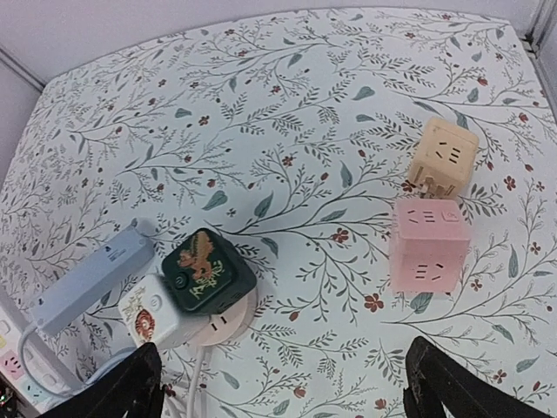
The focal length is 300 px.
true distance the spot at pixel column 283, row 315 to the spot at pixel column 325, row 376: 7.6 centimeters
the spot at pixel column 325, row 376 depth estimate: 25.6 centimeters
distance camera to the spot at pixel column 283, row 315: 28.6 centimeters
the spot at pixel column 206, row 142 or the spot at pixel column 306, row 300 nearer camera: the spot at pixel column 306, row 300
